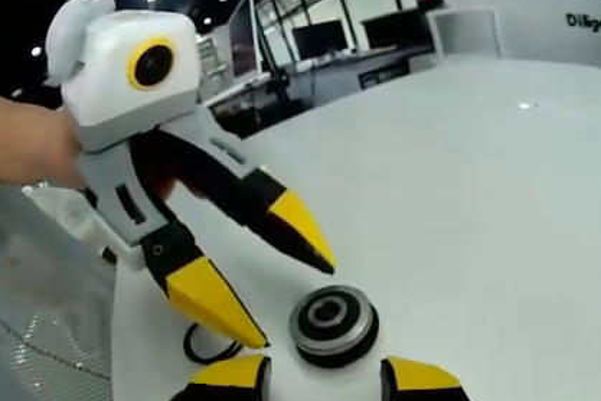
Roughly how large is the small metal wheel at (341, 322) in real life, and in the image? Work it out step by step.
Real size ≈ 4.1 cm
Edge pixels: (295, 346), (373, 307)
Apparent size = √((373 - 295)² + (346 - 307)²) = 87 px
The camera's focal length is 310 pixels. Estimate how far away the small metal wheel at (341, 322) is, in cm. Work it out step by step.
Depth = focal length × real size / apparent size = 310 × 4.1 / 87 = 14.6 cm
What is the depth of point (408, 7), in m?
2.610
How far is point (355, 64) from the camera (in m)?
1.886
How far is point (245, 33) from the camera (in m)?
0.704
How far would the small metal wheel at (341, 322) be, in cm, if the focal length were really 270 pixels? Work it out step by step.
Depth = focal length × real size / apparent size = 270 × 4.1 / 87 = 12.7 cm
